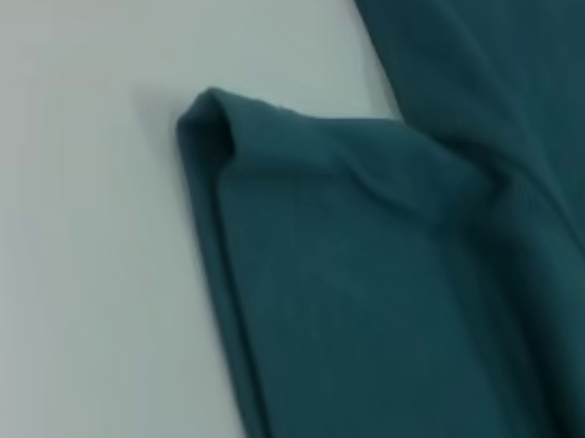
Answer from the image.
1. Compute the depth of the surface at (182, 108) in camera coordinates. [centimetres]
28.5 centimeters
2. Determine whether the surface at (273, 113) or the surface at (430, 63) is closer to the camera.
The surface at (273, 113)
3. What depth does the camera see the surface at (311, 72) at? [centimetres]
32.0 centimeters
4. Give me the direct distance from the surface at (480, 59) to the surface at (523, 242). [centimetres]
6.1 centimeters
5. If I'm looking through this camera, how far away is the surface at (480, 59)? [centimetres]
34.1 centimeters
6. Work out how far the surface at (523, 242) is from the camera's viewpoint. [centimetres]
30.2 centimeters
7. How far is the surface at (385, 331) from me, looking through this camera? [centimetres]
27.2 centimeters
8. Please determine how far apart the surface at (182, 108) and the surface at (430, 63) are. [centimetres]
8.4 centimeters
